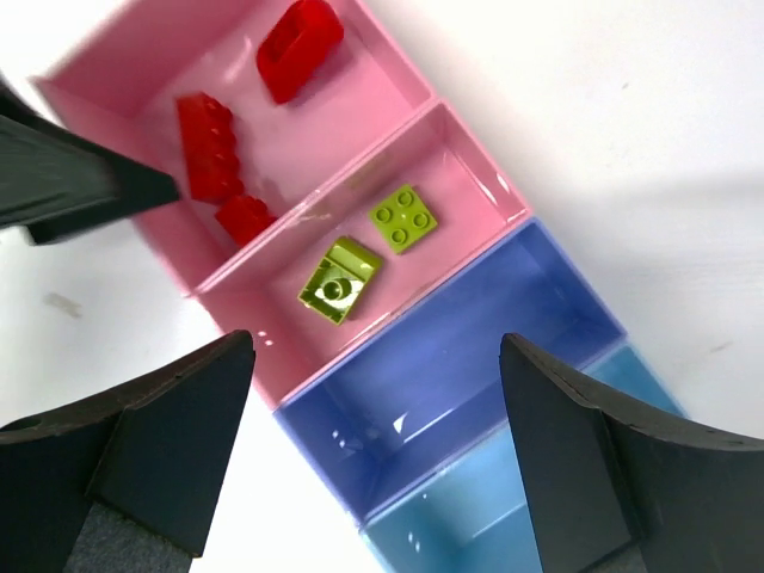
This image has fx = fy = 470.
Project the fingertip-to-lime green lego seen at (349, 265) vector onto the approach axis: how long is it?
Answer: The lime green lego seen at (349, 265): 11.2 centimeters.
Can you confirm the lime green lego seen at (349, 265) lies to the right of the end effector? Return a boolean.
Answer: false
